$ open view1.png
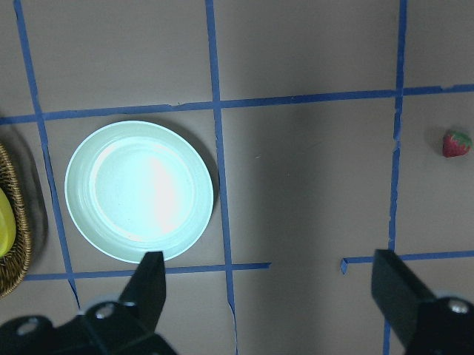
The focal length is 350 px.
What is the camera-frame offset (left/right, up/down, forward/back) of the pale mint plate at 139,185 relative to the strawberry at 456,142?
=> Left: 41.4 cm, down: 5.6 cm, forward: 3.4 cm.
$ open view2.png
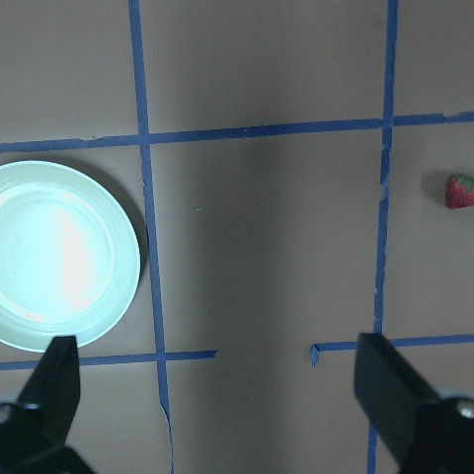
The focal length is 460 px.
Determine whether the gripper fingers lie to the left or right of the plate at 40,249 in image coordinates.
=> Right.
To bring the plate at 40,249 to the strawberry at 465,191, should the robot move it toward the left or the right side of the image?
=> Right.
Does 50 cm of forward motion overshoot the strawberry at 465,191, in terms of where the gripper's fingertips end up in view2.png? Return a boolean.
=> True
